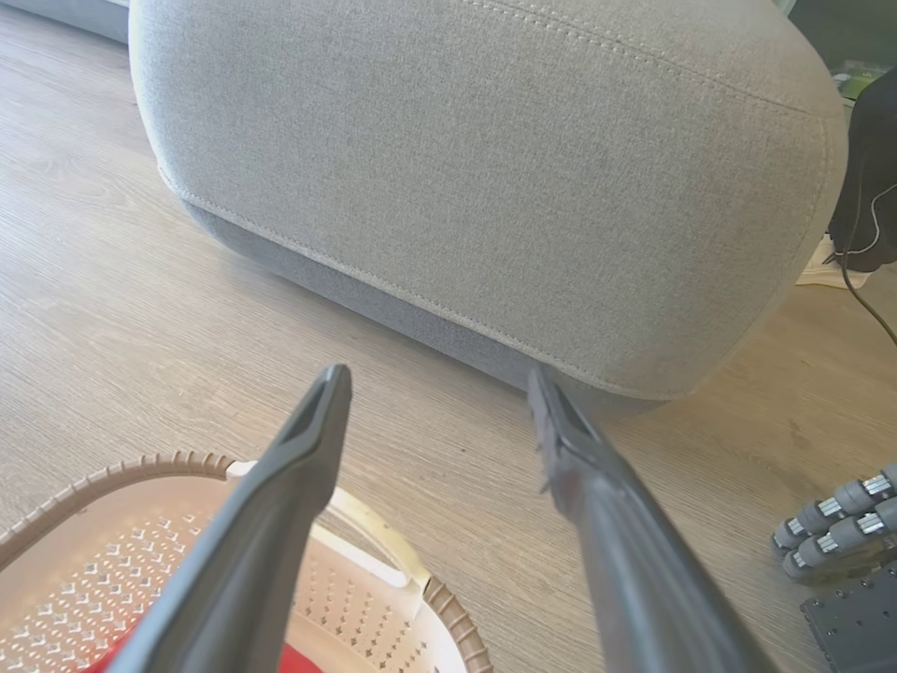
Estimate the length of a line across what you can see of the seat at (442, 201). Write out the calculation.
Actual span ~ 53.8 cm
Endpoints: (182, 201), (834, 201)
Span in the image = 834 - 182 = 652 px
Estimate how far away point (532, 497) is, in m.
0.425
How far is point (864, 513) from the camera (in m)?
0.314
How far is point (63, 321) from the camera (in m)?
0.456
